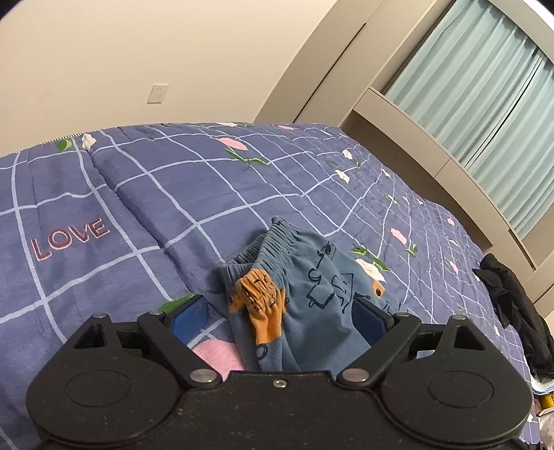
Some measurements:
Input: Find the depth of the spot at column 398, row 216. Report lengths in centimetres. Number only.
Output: 57.4
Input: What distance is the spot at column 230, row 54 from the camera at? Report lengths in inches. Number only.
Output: 41.7
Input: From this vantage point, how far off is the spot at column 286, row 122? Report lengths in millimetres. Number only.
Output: 1709
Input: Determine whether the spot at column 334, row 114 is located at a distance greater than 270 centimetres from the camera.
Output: No.
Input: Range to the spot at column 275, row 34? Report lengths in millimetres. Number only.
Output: 1165
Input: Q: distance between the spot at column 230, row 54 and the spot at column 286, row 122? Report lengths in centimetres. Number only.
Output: 72.6
